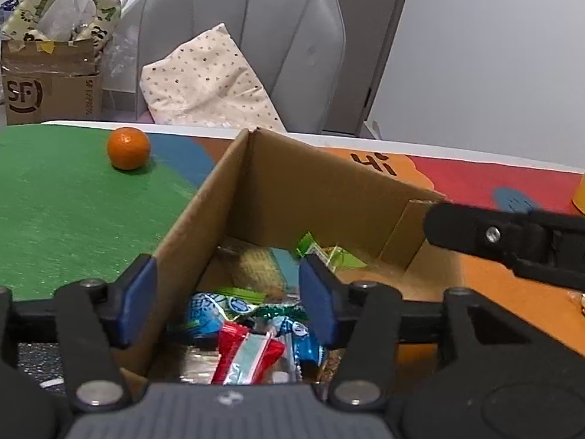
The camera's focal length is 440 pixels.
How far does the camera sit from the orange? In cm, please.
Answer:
The depth is 41.4 centimeters.
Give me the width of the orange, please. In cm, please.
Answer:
I'd put it at 4.2 centimeters.
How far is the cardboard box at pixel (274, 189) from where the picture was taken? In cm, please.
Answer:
The depth is 32.5 centimeters.
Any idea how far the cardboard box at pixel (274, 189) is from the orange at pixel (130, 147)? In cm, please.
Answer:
It comes to 16.0 centimeters.
